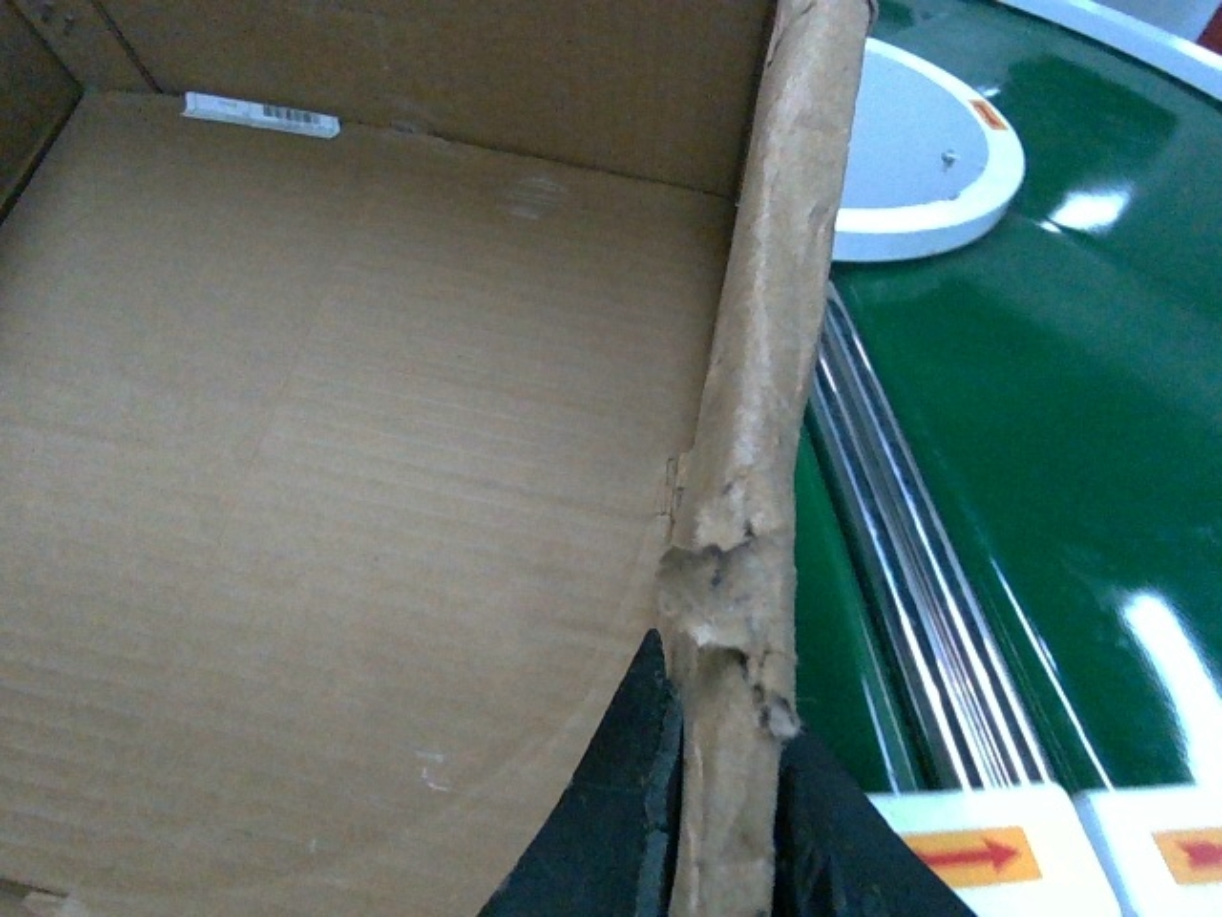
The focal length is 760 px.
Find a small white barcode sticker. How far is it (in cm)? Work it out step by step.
Pixel: (262, 117)
Edges: (185, 103), (341, 128)
Apparent size = √((341 − 185)² + (128 − 103)²) = 158 px
Real size ≈ 7.0 cm
Distance from the camera = focal length × real size / apparent size = 760 × 7.0 / 158 = 33.7 cm
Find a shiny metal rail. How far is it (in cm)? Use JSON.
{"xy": [909, 574], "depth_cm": 50.0}
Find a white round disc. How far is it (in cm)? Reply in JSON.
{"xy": [925, 163], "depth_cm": 99.1}
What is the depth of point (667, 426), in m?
0.279
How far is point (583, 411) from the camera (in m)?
0.282
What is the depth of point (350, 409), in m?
0.279
